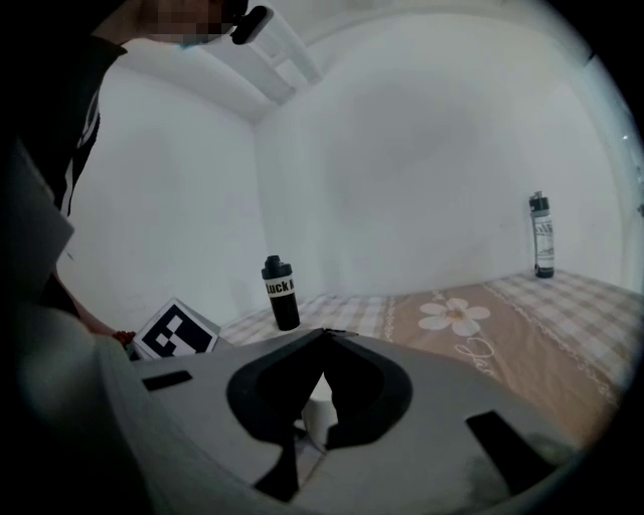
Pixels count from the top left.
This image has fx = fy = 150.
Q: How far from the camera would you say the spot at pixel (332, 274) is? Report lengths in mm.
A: 630 millimeters
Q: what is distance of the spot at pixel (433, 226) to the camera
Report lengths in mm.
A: 440 millimeters
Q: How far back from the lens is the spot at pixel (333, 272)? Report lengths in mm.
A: 627 millimeters
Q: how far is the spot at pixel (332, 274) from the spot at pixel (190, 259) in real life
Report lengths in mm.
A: 577 millimeters
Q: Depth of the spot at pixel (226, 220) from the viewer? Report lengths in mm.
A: 626 millimeters
